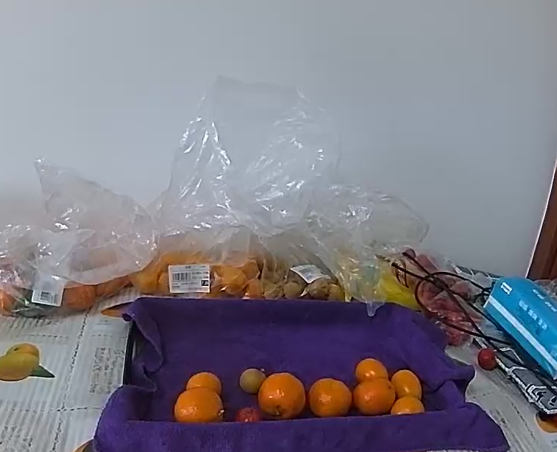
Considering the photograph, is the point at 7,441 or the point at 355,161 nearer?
the point at 7,441

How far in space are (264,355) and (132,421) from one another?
7.55 inches

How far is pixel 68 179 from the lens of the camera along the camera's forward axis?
46.6cm

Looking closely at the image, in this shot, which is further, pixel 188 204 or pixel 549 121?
pixel 549 121

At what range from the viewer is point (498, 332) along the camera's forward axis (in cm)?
57.0

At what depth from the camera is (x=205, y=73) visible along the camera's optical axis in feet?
2.009

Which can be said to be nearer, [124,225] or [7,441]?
[7,441]

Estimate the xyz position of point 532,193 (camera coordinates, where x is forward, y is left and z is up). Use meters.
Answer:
(0.766, -0.473, 0.085)

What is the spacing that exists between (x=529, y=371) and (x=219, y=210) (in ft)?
1.398

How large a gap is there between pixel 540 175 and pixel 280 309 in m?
0.572

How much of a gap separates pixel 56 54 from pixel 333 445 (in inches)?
23.54

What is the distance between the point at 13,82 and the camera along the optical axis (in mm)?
559

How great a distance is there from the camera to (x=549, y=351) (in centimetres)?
50.4

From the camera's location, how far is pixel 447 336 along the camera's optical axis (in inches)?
21.74

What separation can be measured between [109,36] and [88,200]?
10.29 inches

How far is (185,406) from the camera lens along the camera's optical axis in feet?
1.141

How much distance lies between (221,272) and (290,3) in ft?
1.285

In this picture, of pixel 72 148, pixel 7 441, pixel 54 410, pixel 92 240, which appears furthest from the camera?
pixel 72 148

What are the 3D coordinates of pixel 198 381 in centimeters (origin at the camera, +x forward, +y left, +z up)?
(39.3, 7.2, -14.0)

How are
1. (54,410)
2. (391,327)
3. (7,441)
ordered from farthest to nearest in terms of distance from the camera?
(391,327), (54,410), (7,441)

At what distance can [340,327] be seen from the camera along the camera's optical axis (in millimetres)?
553

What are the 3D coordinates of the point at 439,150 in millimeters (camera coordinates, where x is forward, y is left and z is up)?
(710, -260, 132)

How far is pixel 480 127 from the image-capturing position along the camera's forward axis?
706 mm
